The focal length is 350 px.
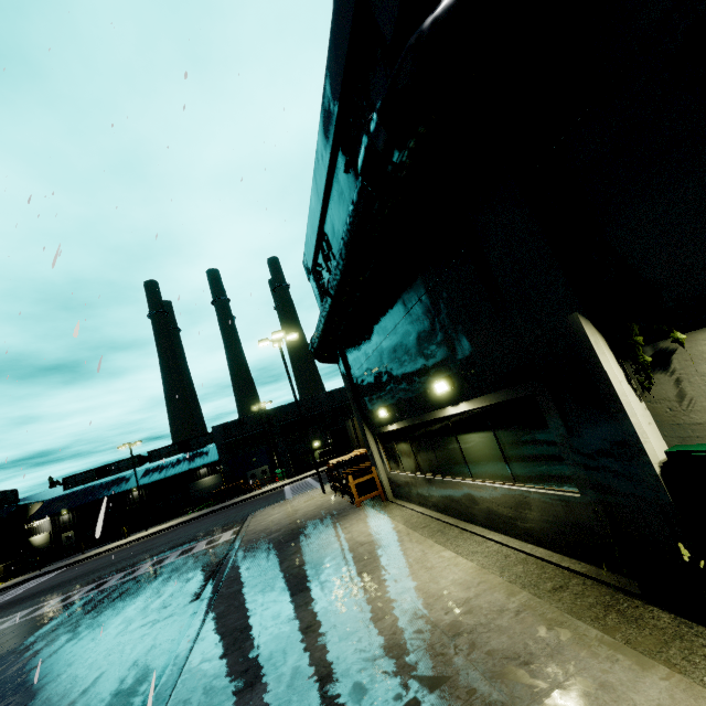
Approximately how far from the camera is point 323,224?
12.6 meters

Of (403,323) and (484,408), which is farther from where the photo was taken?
(403,323)

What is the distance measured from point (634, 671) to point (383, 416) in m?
9.17

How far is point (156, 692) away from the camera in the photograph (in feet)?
17.8

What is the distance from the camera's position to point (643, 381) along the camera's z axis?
362 cm

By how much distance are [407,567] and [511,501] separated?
2.35 meters

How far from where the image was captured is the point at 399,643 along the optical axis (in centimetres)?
459

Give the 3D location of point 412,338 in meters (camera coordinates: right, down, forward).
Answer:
(1.41, -0.36, 8.44)

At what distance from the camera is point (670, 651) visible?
3.34m

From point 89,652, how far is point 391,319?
37.5 feet

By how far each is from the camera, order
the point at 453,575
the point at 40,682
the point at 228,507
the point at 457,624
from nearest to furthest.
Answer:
the point at 457,624 → the point at 453,575 → the point at 40,682 → the point at 228,507

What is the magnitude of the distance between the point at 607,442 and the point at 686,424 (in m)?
0.77

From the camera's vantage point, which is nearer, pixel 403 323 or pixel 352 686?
pixel 352 686

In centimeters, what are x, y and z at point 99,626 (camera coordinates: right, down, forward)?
(-782, 844, 1091)

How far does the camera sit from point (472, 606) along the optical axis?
4.85 m

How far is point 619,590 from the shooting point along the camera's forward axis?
14.4 ft

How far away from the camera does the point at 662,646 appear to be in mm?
3414

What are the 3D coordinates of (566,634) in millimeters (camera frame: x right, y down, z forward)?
(2283, 3014, 3775)

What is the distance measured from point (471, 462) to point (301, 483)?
99.0 ft

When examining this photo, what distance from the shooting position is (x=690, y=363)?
3215mm

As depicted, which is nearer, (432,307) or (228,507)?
(432,307)

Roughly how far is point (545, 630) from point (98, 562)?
35.8 metres

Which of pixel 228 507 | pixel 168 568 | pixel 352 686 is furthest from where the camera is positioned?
pixel 228 507
